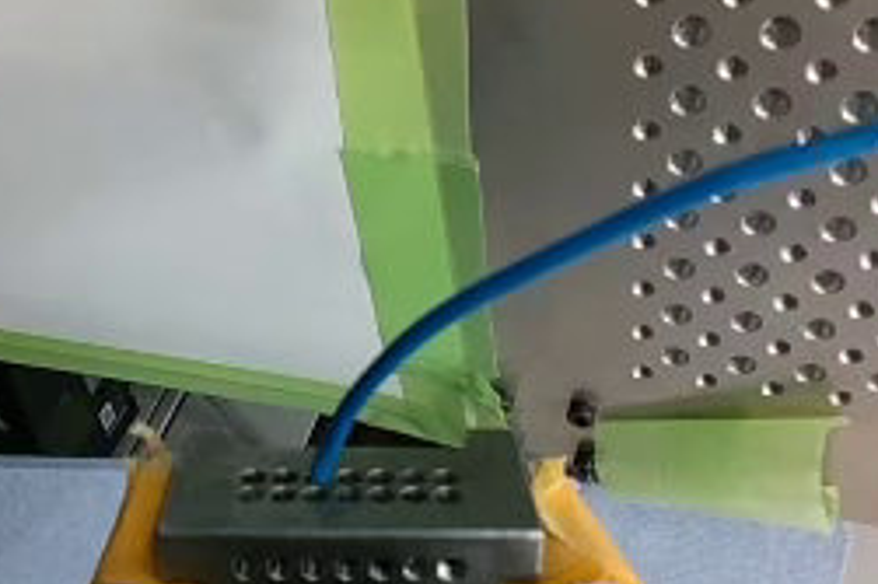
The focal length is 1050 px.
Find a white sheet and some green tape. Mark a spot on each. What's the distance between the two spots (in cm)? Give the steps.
White sheet: at (71, 85), depth ≈ 35.9 cm
Green tape: at (739, 470), depth ≈ 36.2 cm
Gap in the image plane ≈ 26.3 cm
Depth gap = 36.2 − 35.9 = 0.3 cm
Distance = √(gap in the image plane² + depth gap²) = √(26.3² + 0.3²) = 26.3 cm
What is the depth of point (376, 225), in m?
0.348
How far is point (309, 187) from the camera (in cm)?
34.4
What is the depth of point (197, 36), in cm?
31.6
